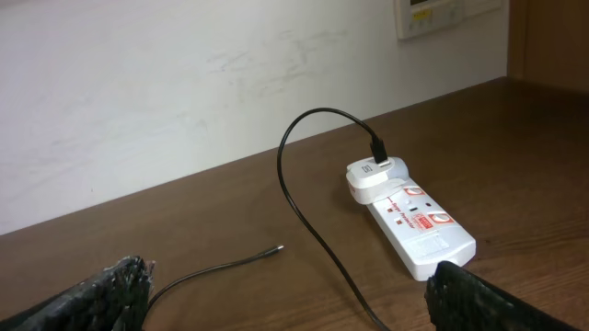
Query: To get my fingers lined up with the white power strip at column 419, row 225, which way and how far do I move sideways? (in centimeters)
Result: 12.9 centimeters right
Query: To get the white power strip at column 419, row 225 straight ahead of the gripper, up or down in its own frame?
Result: down
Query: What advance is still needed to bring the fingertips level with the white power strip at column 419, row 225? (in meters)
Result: 0.180 meters
